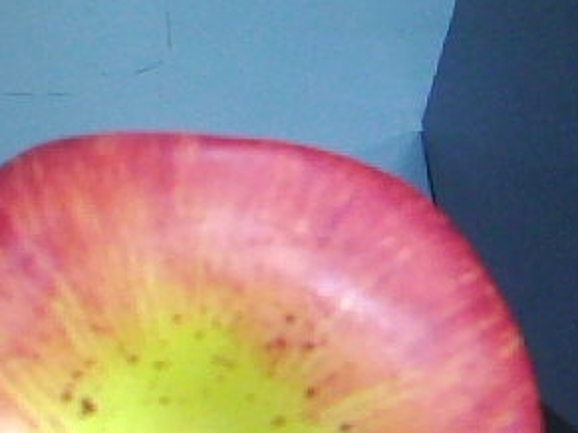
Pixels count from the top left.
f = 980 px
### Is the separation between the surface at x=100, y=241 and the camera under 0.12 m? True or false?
True.

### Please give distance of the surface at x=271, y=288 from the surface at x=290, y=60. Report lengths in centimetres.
147 cm.

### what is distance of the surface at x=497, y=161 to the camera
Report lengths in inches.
43 in.

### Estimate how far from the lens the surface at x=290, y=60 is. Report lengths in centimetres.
154 cm.

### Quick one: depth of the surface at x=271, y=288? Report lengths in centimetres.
10 cm.

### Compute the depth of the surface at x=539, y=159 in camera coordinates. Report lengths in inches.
38 in.

